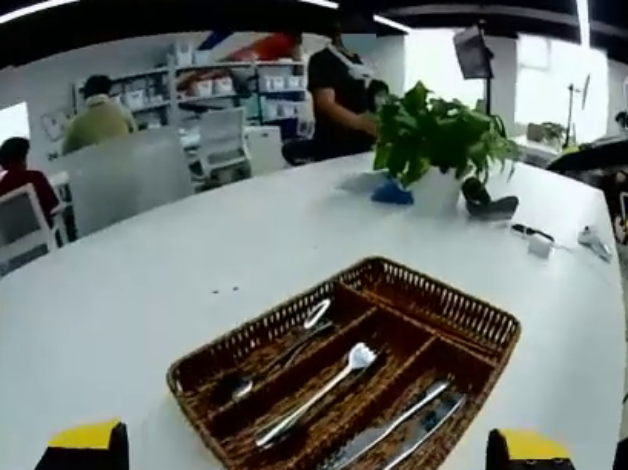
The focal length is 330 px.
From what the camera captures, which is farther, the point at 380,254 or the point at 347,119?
the point at 347,119

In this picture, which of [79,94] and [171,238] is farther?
[79,94]

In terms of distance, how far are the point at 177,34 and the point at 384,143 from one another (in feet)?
17.739

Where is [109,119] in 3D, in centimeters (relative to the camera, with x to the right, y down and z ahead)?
(-134.8, -82.1, 176.4)

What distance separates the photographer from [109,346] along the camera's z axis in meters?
0.389

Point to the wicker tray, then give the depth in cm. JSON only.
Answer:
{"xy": [496, 332], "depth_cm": 36.3}

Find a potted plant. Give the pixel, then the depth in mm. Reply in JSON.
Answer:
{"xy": [439, 140], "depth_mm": 677}

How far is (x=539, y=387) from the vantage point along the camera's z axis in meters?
0.292

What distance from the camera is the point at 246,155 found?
9.638ft

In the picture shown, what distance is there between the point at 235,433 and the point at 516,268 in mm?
573

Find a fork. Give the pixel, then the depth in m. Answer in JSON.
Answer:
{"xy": [324, 392], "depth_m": 0.311}

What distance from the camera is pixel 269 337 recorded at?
0.388 m

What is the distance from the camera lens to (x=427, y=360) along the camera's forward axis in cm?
33.3

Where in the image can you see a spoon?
[243,389]

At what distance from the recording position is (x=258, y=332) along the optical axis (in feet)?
1.226

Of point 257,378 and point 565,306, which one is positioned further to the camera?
point 565,306

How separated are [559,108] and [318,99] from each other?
4.476 m

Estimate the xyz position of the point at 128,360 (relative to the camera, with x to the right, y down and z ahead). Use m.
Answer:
(-0.255, 0.163, 0.365)

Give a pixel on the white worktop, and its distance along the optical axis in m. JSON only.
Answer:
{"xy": [125, 291], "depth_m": 0.525}

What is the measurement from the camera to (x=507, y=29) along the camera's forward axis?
3.738 metres

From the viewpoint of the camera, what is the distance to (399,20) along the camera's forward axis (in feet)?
16.426

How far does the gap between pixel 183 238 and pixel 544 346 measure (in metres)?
0.747
